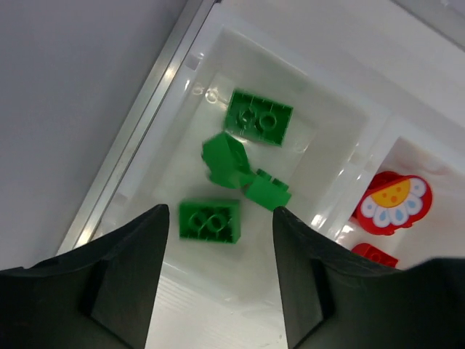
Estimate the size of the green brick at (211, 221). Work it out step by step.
True size ≈ 4.8 cm
Opposite edges: (179, 221), (240, 221)
Size in pixels = 240 − 179 = 61 px
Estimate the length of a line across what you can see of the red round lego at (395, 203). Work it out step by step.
True size ≈ 5.2 cm
Opposite edges: (377, 234), (412, 175)
Size in pixels = √((412 − 377)² + (234 − 175)²) = 69 px
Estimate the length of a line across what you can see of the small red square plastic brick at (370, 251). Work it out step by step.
True size ≈ 3.6 cm
Opposite edges: (356, 245), (396, 264)
Size in pixels = √((396 − 356)² + (264 − 245)²) = 44 px
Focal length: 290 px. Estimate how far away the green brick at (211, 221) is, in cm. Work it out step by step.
Depth = focal length × true size / size in pixels = 290 × 4.8 / 61 = 22.8 cm
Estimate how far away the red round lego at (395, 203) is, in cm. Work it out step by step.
Depth = focal length × true size / size in pixels = 290 × 5.2 / 69 = 21.9 cm
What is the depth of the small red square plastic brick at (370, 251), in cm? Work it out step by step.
Depth = focal length × true size / size in pixels = 290 × 3.6 / 44 = 23.7 cm
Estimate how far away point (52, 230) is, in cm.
24.3
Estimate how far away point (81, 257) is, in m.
0.079
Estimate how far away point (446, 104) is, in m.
0.239
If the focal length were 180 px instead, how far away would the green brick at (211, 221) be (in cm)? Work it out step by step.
Depth = focal length × true size / size in pixels = 180 × 4.8 / 61 = 14.2 cm
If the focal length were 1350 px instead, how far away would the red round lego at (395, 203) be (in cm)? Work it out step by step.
Depth = focal length × true size / size in pixels = 1350 × 5.2 / 69 = 101.7 cm
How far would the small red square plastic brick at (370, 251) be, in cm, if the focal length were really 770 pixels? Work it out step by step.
Depth = focal length × true size / size in pixels = 770 × 3.6 / 44 = 63.0 cm
